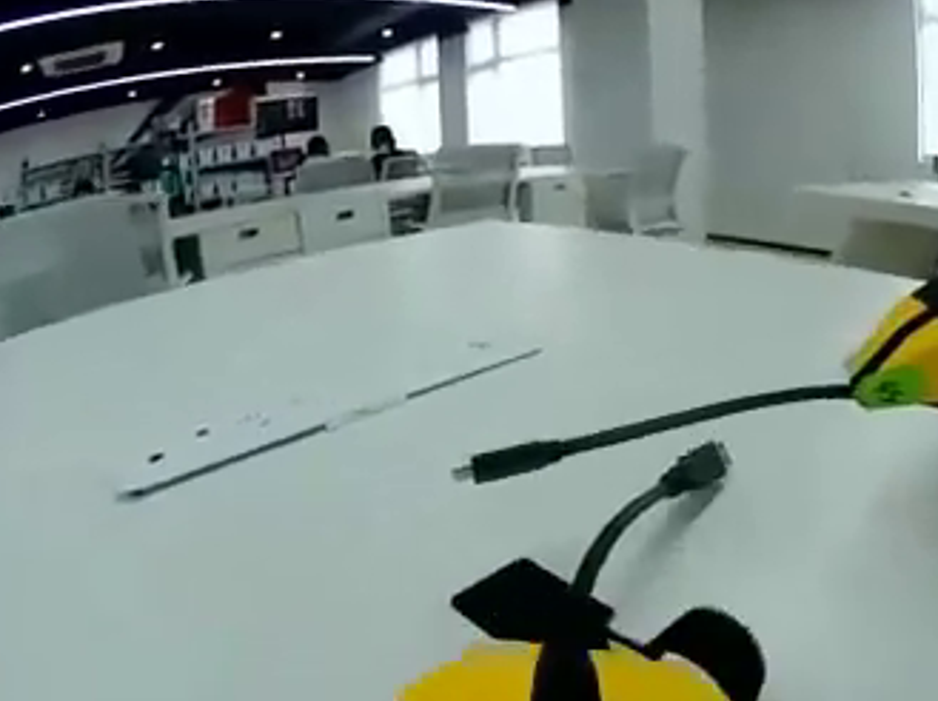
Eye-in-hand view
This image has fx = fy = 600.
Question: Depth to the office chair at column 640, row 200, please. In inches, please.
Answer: 132.9 inches

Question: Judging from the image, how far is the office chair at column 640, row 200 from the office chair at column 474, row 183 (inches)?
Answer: 49.2 inches

